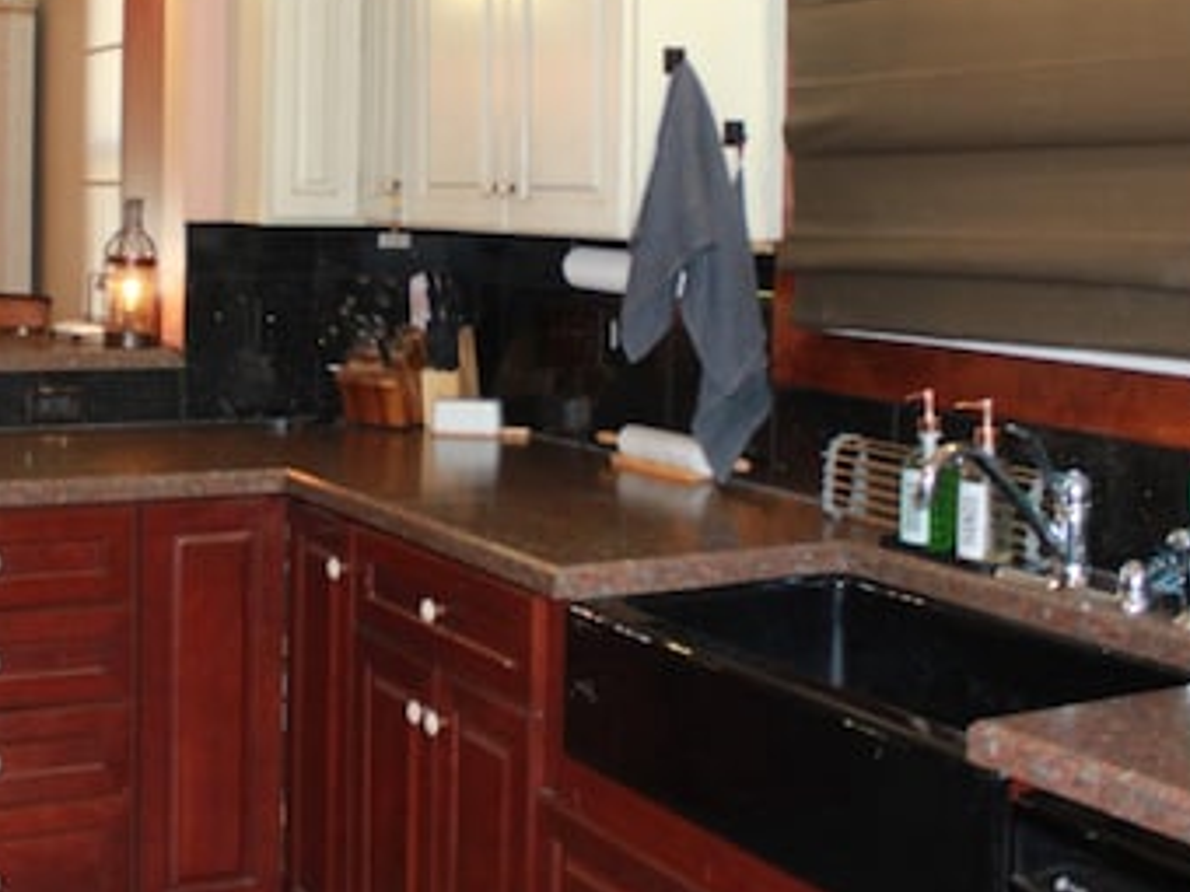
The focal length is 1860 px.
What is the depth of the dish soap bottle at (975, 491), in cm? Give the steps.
Edge pixels: (971, 402), (980, 562)
Real size ≈ 22.3 cm
Size in pixels = sqrt((980 - 971)^2 + (562 - 402)^2) = 160 px
Depth = focal length * real size / size in pixels = 1860 * 22.3 / 160 = 259.2 cm
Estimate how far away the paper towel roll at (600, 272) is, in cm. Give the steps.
Edge pixels: (560, 270), (631, 270)
Real size ≈ 13.3 cm
Size in pixels = 631 - 560 = 71 px
Depth = focal length * real size / size in pixels = 1860 * 13.3 / 71 = 348.4 cm
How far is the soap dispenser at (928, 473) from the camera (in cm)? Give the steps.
Edge pixels: (934, 392), (926, 551)
Real size ≈ 23.1 cm
Size in pixels = sqrt((934 - 926)^2 + (551 - 392)^2) = 159 px
Depth = focal length * real size / size in pixels = 1860 * 23.1 / 159 = 270.2 cm
